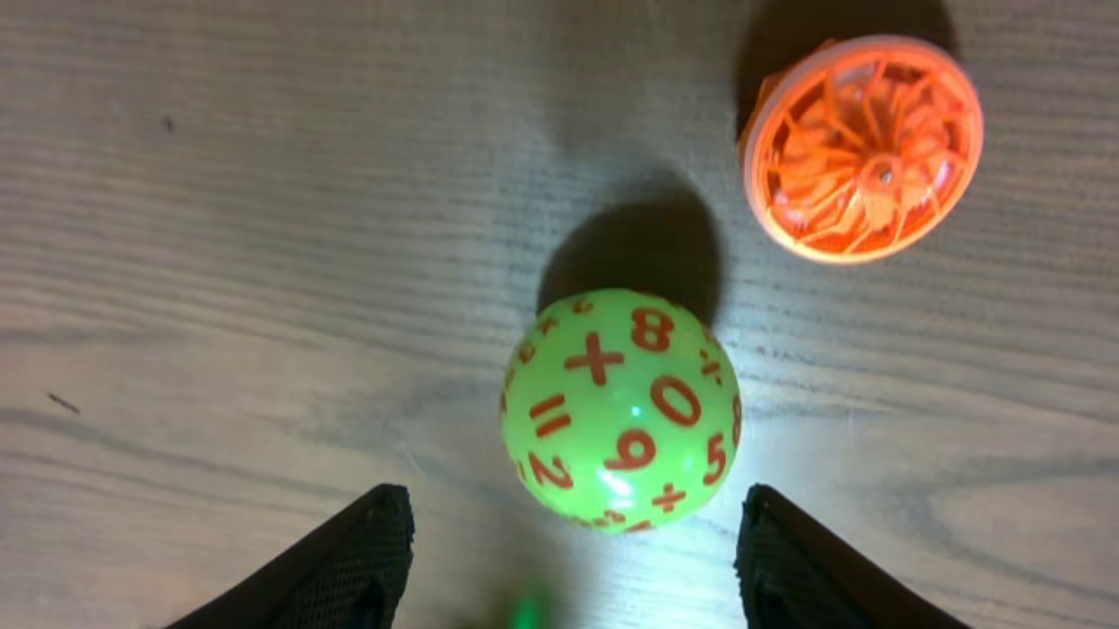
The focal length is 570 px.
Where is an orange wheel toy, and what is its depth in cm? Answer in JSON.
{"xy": [861, 149], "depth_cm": 12.6}
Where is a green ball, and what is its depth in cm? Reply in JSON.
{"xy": [623, 411], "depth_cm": 12.7}
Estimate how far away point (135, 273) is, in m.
0.202
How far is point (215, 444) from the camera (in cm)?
23.8
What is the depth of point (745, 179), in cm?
13.8
